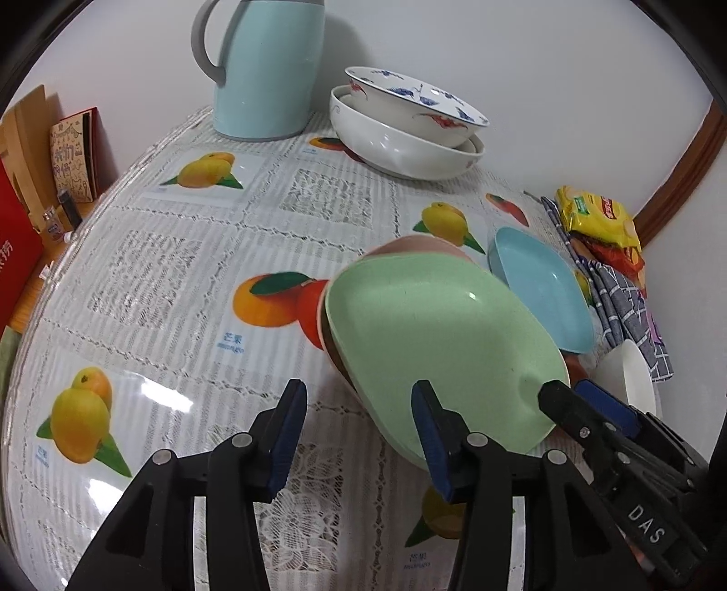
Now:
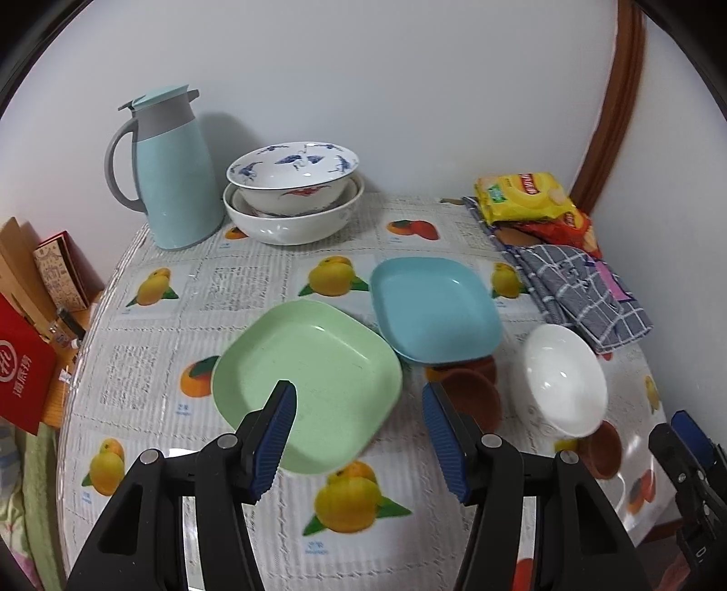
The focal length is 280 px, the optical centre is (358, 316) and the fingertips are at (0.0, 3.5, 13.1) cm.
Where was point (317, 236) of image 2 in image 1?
[432, 174]
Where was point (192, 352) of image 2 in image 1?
[258, 259]
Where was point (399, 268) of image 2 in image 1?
[516, 241]
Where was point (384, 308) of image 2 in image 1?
[505, 276]
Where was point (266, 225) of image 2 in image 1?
[393, 138]
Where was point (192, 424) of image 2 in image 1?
[246, 368]
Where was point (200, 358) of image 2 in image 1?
[270, 270]
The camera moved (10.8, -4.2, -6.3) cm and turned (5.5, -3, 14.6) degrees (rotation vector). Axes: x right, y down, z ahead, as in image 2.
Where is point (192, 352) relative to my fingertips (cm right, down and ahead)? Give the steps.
Same point in image 1: (258, 259)
Lens distortion: too large to triangulate
Estimated depth ≈ 25.4 cm
Right of the camera ≈ -17.4 cm
Down from the camera ≈ 3.7 cm
Offset = (right, down, depth) - fingertips = (-17.4, 3.7, 25.4) - (0.0, 3.5, 13.1) = (-17.4, 0.2, 12.3) cm
Is that point where the fingertips would close? no
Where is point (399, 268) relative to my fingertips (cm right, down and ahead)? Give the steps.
Same point in image 1: (516, 241)
Lens distortion: too large to triangulate
Estimated depth ≈ 32.6 cm
Right of the camera = (x - centre x) * depth / focal length = (399 - 358) * 32.6 / 280 = 4.8 cm
Down from the camera = (y - centre y) * depth / focal length = (268 - 316) * 32.6 / 280 = -5.6 cm
Offset = (right, down, depth) - fingertips = (4.8, -5.6, 32.6) - (0.0, 3.5, 13.1) = (4.8, -9.1, 19.5) cm
Is that point where the fingertips would close? no
